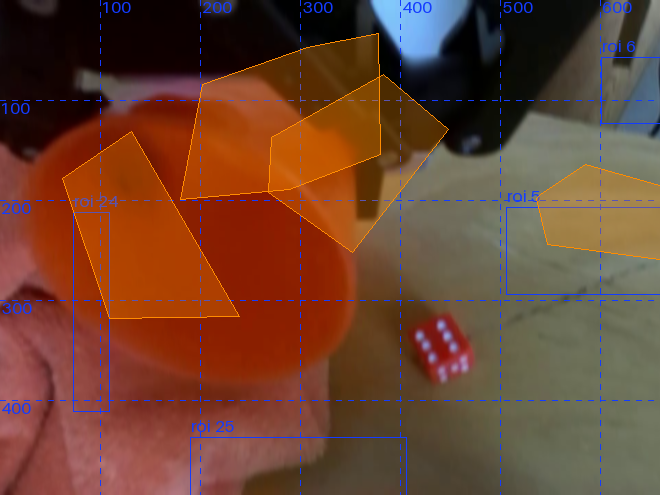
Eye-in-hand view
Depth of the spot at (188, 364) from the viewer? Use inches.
About 5.5 inches
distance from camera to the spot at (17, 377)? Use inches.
About 6.1 inches
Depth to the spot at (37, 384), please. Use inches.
About 6.3 inches
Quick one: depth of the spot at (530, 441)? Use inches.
About 5.7 inches
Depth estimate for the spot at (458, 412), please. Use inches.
About 6.1 inches
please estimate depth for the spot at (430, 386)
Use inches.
About 6.3 inches
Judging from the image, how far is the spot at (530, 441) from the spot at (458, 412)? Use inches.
About 0.9 inches
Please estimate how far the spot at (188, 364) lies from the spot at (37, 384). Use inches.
About 2.2 inches
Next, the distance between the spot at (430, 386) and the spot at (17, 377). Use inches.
About 5.0 inches
